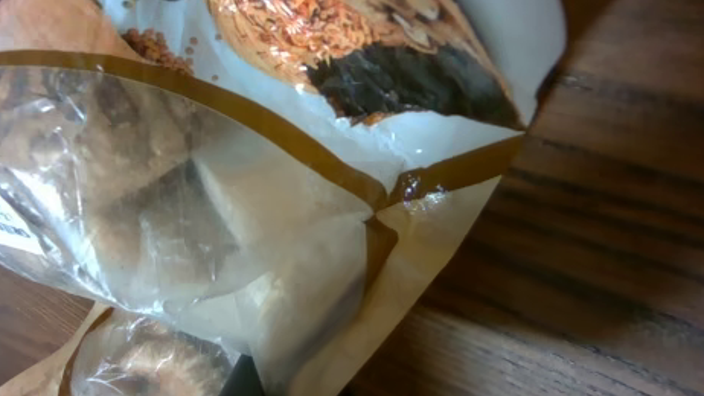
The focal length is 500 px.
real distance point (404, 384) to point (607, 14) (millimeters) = 81
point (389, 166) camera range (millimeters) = 83
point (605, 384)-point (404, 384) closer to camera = point (605, 384)
